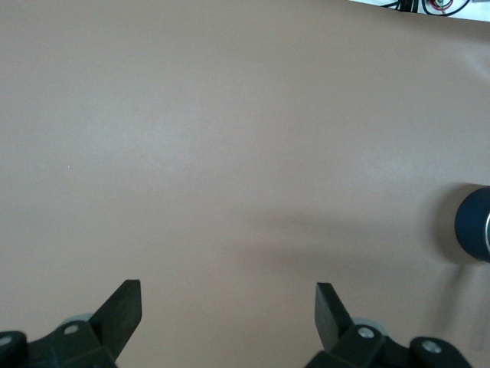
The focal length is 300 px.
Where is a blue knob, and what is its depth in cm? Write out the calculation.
Location: (472, 220)
Edge pixels: (472, 193), (472, 255)
Size in the image = 255 − 193 = 62 px
Real size ≈ 12.6 cm
Depth = focal length × real size ÷ size in the image = 300 × 12.6 ÷ 62 = 61.0 cm
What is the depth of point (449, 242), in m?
0.625
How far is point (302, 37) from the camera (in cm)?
60.1
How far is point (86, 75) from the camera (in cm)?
59.3
